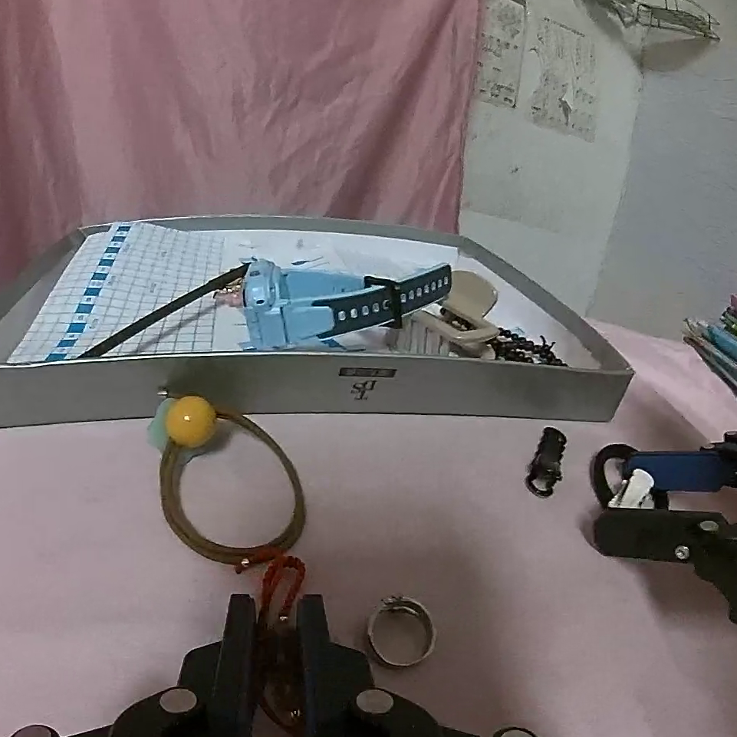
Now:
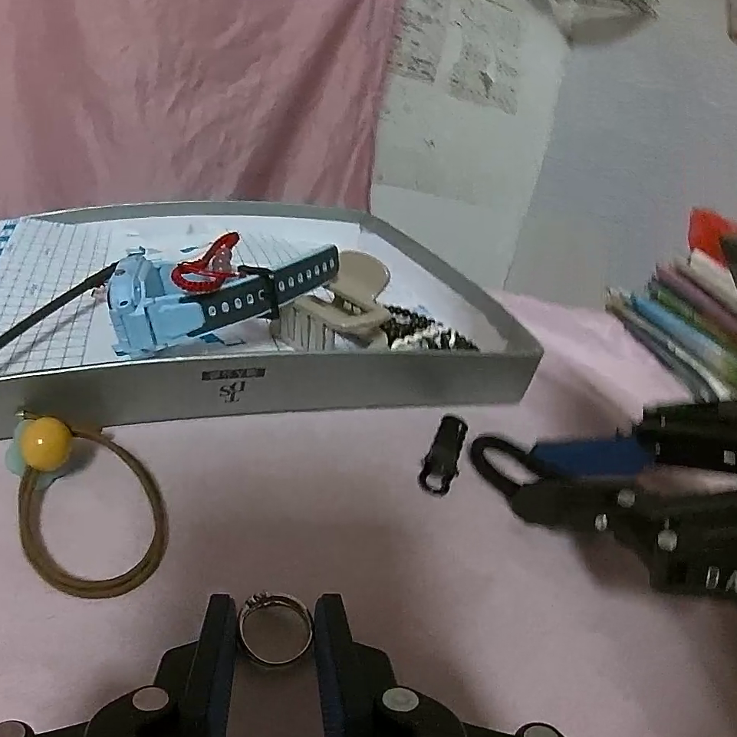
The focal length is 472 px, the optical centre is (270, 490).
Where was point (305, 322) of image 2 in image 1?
[422, 333]
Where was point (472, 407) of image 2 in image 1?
[568, 422]
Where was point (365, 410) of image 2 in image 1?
[477, 418]
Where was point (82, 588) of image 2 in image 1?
[226, 554]
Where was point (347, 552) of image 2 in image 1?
[468, 540]
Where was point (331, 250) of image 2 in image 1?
[445, 268]
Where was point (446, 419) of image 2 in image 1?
[547, 430]
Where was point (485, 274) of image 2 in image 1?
[568, 303]
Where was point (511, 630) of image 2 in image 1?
[608, 621]
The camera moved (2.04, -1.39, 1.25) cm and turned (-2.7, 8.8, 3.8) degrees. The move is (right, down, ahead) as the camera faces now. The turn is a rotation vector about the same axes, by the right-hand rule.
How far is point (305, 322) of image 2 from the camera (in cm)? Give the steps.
In image 1: (422, 333)
Lens distortion: too large to triangulate
Depth by eye ~ 21.0 cm
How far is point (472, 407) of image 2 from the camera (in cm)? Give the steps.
In image 1: (568, 422)
Lens distortion: too large to triangulate
Depth by eye ~ 21.9 cm
